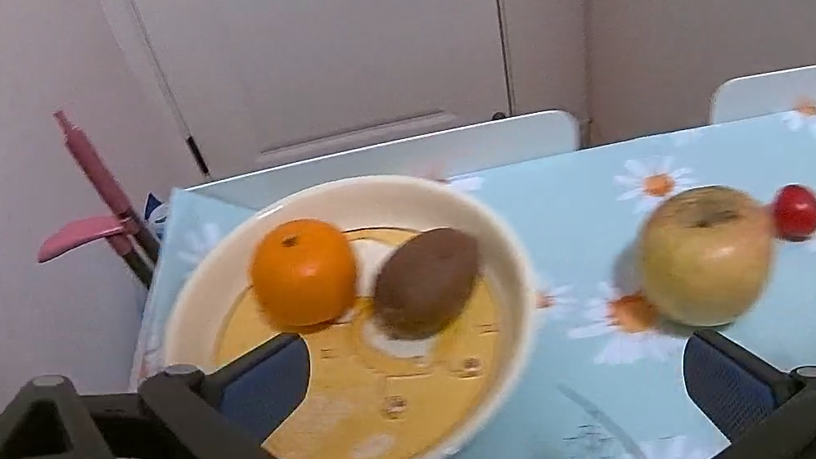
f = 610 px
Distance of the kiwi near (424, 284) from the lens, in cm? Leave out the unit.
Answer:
30.4
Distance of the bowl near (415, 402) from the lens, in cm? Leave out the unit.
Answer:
29.2
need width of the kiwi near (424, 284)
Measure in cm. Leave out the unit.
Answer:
4.6
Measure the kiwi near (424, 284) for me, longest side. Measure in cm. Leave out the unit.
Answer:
6.7
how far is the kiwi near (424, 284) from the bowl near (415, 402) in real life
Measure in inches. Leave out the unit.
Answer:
2.4
